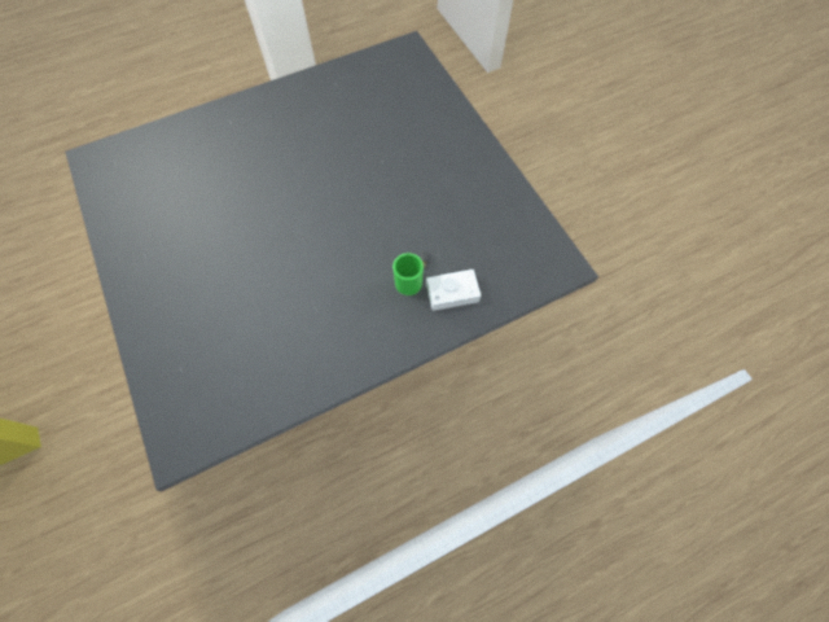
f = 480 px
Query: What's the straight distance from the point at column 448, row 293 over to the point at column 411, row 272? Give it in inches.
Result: 4.5 in
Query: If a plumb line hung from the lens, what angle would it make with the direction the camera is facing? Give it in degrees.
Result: 24 deg
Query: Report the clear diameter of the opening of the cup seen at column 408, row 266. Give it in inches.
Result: 2.3 in
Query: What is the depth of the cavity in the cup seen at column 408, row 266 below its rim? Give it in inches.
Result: 3.1 in
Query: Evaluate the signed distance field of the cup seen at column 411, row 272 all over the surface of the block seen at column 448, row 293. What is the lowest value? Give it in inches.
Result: 0.4 in
